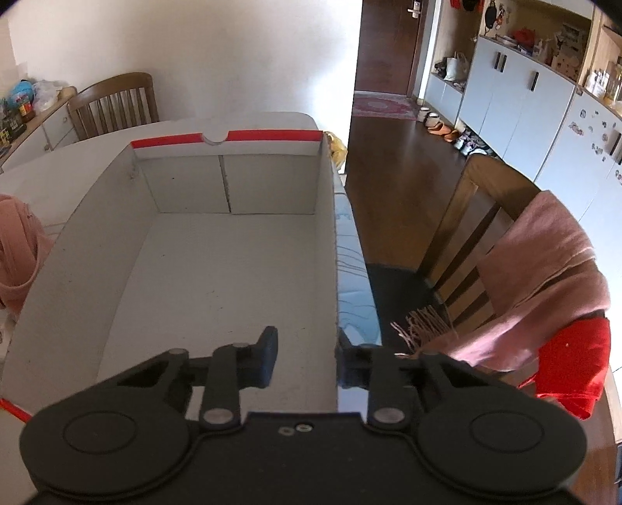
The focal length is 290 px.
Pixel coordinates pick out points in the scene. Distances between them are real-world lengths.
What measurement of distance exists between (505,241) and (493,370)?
25.3 cm

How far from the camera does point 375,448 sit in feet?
0.157

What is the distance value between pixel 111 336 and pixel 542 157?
205.7cm

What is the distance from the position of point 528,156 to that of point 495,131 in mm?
392

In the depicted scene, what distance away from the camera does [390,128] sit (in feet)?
7.071

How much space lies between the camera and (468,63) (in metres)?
1.825

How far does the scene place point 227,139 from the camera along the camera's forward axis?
0.852 feet

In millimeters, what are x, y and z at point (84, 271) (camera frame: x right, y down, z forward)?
(-201, 5, 205)

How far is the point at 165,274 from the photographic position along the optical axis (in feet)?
0.917

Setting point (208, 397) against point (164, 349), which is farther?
point (164, 349)

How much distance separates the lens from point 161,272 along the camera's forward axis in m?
0.282

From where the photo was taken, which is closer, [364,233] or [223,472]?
[223,472]

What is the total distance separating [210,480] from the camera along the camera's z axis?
0.126 feet

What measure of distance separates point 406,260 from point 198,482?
1.361 meters

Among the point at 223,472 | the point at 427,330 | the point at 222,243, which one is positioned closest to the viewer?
the point at 223,472

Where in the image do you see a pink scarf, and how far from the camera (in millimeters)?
(544, 272), 327 millimeters

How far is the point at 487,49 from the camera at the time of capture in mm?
1378

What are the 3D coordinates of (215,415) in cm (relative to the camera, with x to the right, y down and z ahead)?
(-2.1, 3.4, 5.7)
